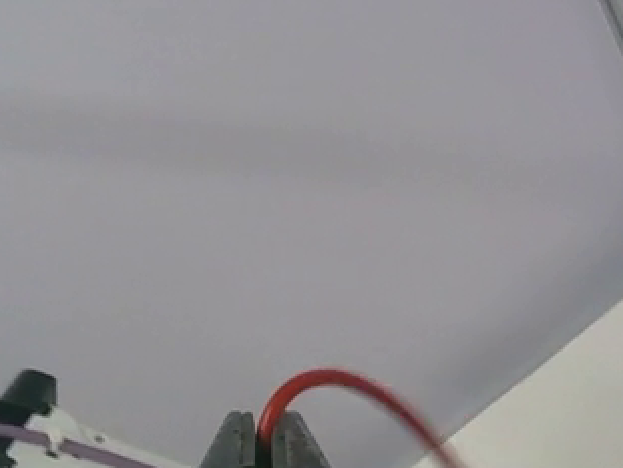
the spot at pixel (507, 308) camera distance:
37.9 inches
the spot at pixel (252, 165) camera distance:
32.5 inches
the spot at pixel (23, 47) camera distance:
28.9 inches
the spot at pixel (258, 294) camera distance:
33.6 inches
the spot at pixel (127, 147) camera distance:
30.7 inches
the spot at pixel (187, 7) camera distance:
30.5 inches
